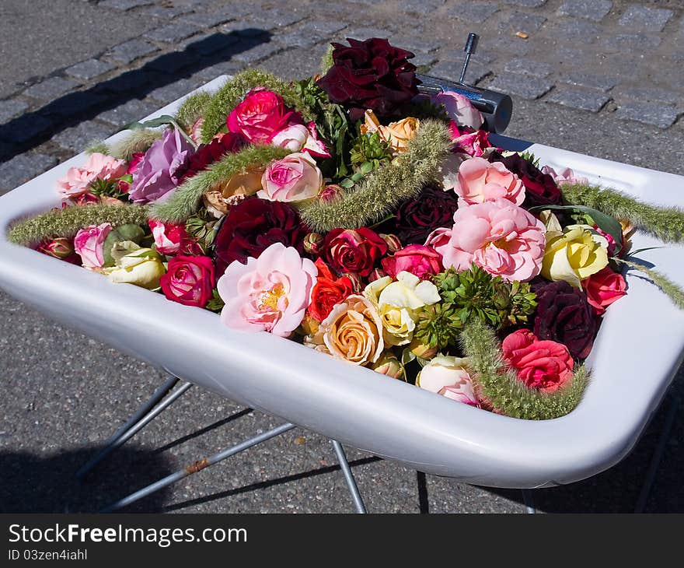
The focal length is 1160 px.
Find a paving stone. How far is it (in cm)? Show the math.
Pixel: (578, 98)
Endpoints: (549, 95), (609, 99)
Span in pixels = √((609 - 549)² + (99 - 95)²) = 60 px
True span ≈ 10.8 cm
Depth = focal length · true span / span in pixels = 1160 · 10.8 / 60 = 208.8 cm
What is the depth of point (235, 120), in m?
1.063
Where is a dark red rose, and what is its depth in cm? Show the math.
Pixel: (370, 78)
Endpoints: (319, 78), (419, 81)
Span in pixels = √((419 - 319)² + (81 - 78)²) = 100 px
True span ≈ 9.2 cm
Depth = focal length · true span / span in pixels = 1160 · 9.2 / 100 = 106.7 cm
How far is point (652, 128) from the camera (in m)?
1.958
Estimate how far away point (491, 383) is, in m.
0.895
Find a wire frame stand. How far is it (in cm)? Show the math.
Pixel: (285, 427)
Endpoints: (94, 455), (658, 464)
Span in pixels = √((658 - 94)² + (464 - 455)²) = 564 px
True span ≈ 62.7 cm
Depth = focal length · true span / span in pixels = 1160 · 62.7 / 564 = 129.0 cm
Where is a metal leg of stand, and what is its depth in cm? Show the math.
Pixel: (198, 466)
Endpoints: (100, 511), (293, 424)
Span in pixels = √((293 - 100)² + (511 - 424)²) = 212 px
True span ≈ 22.2 cm
Depth = focal length · true span / span in pixels = 1160 · 22.2 / 212 = 121.5 cm
